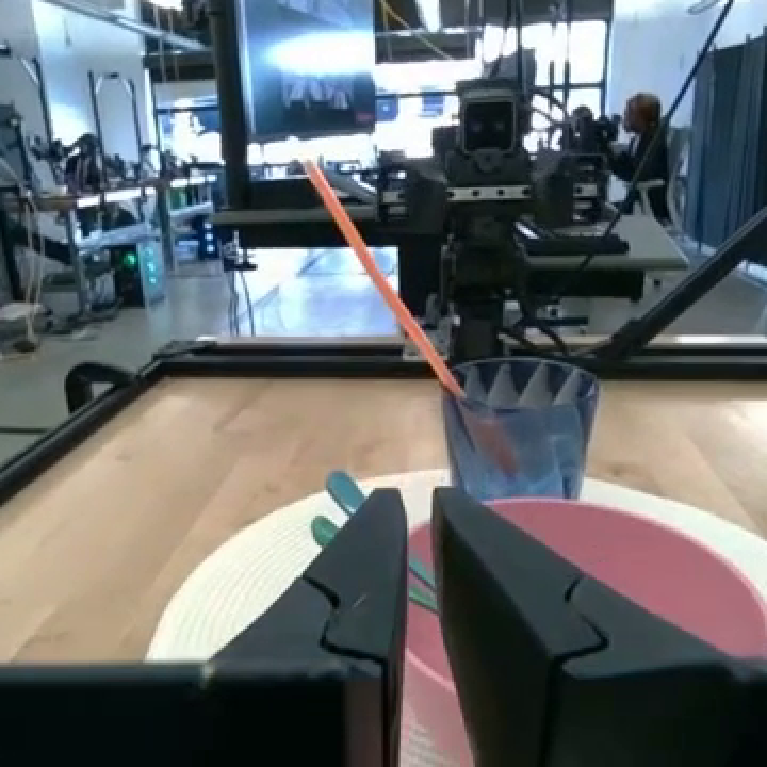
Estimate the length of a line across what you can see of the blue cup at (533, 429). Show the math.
Actual size: about 7.7 cm
Endpoints: (446, 429), (591, 429)
Size in pixels = 591 - 446 = 145 px
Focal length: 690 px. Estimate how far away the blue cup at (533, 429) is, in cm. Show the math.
Distance from the camera = focal length * actual size / size in pixels = 690 * 7.7 / 145 = 36.6 cm
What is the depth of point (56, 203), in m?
4.689
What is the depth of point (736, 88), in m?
4.051
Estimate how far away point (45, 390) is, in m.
3.616
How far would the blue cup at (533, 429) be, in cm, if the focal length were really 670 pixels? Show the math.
Distance from the camera = focal length * actual size / size in pixels = 670 * 7.7 / 145 = 35.6 cm
